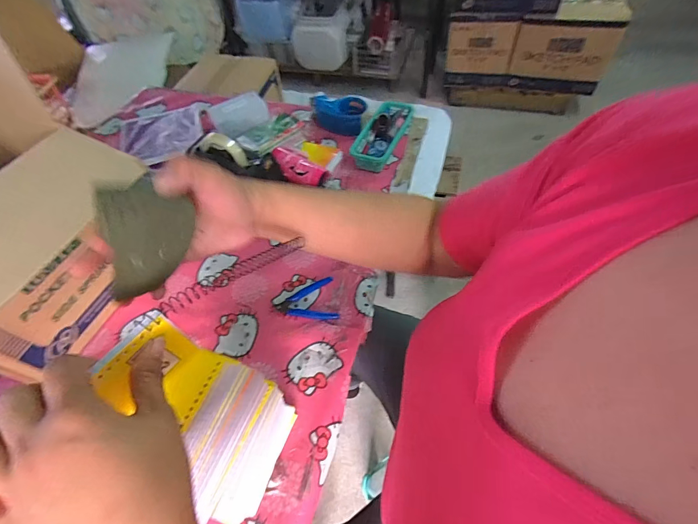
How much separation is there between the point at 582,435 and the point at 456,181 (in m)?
1.593

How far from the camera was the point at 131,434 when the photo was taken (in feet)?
0.611

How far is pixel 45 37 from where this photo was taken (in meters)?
1.384

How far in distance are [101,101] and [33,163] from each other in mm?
1375

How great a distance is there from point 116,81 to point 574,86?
2.278 meters

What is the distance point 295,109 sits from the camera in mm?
964

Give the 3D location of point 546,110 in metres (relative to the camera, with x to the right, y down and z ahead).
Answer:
(1.091, -0.834, 1.936)

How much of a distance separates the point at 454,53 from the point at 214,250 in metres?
2.027

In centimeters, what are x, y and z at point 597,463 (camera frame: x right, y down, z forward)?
(11.3, 9.1, 15.9)

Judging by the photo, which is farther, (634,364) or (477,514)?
(477,514)

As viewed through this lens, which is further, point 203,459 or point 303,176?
point 303,176

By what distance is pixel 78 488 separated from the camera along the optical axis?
16.9 cm

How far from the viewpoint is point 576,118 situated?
1955mm

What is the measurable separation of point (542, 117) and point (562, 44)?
1.127ft

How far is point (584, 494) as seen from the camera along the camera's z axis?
15.4 centimetres

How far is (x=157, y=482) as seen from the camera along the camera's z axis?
0.178 meters

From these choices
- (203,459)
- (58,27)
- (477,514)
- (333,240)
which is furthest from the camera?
(58,27)

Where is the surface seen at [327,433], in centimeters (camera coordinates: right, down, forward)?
(-3.2, 24.7, 50.5)

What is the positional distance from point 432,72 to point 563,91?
2.392 feet

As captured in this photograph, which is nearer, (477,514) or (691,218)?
(691,218)

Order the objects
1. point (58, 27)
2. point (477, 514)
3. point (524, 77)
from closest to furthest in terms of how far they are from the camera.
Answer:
point (477, 514)
point (58, 27)
point (524, 77)

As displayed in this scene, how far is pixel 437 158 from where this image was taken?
1.320m

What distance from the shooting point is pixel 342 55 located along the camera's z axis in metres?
2.327
